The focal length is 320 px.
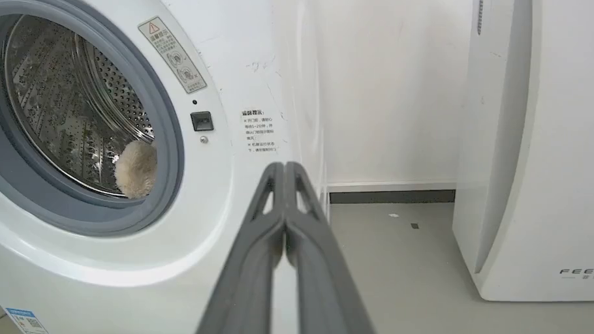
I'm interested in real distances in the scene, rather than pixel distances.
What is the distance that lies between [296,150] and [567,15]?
36.2 centimetres

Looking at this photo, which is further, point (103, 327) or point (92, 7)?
point (103, 327)

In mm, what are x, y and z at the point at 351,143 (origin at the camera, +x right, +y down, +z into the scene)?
(148, -67, 884)

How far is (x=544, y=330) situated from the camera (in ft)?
1.975

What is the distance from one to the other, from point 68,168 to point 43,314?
28.0cm

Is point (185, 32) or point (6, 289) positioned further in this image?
point (6, 289)

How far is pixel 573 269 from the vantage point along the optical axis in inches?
22.76

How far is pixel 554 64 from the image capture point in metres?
0.407

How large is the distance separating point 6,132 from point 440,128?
896 millimetres

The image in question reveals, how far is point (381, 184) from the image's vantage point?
938mm

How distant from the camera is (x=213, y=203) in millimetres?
407

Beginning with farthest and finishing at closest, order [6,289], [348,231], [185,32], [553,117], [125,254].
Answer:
[348,231] > [6,289] > [125,254] > [553,117] > [185,32]

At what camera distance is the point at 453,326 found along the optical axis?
0.632 metres

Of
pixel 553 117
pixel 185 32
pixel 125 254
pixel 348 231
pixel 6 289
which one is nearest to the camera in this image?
pixel 185 32

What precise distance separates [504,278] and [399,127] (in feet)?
1.321

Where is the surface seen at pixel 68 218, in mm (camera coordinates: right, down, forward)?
(-343, 77, 463)

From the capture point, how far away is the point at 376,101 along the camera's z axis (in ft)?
2.675

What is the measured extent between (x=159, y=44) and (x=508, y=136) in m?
0.510

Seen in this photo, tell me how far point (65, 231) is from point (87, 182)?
0.104 metres

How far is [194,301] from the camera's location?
1.575ft

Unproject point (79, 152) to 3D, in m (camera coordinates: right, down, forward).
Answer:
(-0.422, -0.027, 0.596)

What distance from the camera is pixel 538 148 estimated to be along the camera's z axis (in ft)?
1.518

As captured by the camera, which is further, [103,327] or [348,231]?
[348,231]
